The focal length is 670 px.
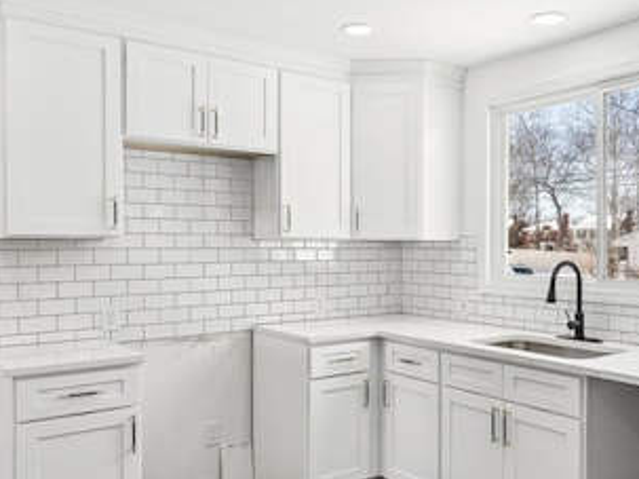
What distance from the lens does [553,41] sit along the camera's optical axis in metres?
3.37

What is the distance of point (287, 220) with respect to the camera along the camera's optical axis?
379 cm

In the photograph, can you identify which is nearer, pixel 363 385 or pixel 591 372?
pixel 591 372

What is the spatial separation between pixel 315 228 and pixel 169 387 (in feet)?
3.78

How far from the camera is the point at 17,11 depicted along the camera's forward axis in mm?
3085

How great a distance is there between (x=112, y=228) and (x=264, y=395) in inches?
49.4

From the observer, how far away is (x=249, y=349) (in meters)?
4.00

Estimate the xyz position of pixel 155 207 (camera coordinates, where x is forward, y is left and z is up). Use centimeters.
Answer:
(375, 84, 16)

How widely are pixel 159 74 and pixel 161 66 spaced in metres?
0.04

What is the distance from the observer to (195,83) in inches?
138

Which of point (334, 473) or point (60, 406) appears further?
point (334, 473)

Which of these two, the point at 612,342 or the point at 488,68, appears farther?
the point at 488,68

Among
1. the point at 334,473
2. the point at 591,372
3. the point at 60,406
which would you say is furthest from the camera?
the point at 334,473

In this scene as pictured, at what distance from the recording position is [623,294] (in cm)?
305

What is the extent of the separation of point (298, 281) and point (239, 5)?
1.66 m

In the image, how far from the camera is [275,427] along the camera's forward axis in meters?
3.72

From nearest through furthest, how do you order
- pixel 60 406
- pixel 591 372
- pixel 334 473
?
pixel 591 372, pixel 60 406, pixel 334 473

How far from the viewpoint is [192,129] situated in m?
3.50

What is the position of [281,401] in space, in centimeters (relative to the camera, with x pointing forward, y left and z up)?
(366, 19, -87)

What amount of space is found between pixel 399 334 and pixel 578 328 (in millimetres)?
917

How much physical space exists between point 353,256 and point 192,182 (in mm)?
1099

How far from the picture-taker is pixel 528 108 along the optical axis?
369cm

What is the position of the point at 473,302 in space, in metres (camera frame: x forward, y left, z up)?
(3.90, -0.92, -0.38)
